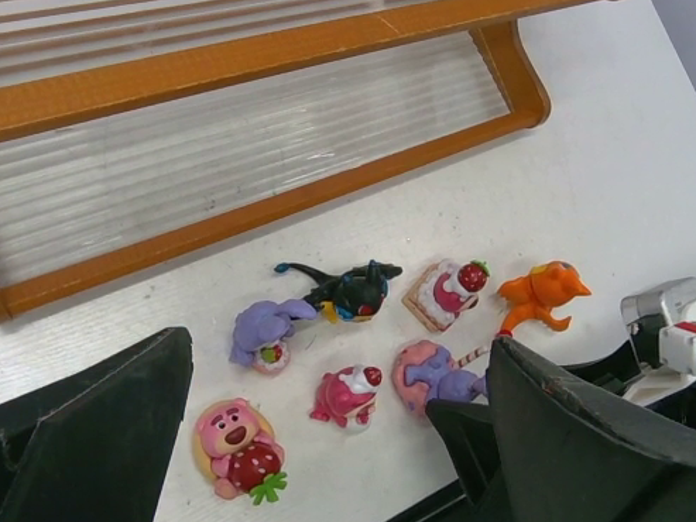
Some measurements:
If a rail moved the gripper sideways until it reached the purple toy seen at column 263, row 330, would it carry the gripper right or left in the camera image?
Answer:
left
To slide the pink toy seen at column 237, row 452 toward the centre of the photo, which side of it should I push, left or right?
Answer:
left
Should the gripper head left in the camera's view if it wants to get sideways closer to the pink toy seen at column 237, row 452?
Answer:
yes
